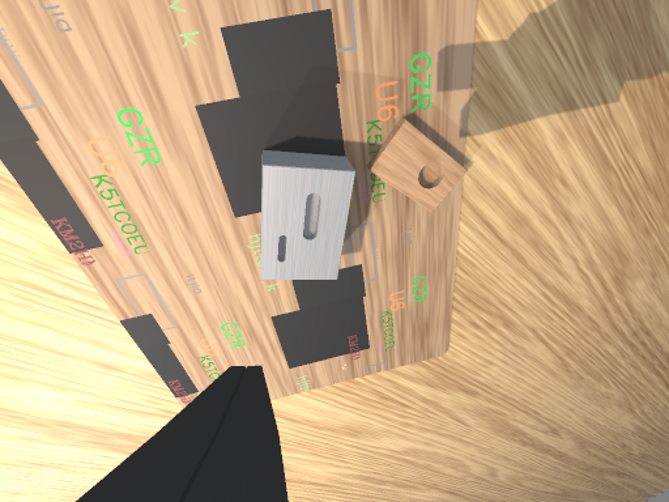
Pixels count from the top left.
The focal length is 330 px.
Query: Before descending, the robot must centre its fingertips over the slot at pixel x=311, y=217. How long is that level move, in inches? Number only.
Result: 1.5
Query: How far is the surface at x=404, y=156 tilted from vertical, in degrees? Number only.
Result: 90
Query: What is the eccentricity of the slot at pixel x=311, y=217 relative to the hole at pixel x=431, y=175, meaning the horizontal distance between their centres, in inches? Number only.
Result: 3.8
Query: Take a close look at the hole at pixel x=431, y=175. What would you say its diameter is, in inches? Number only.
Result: 0.8
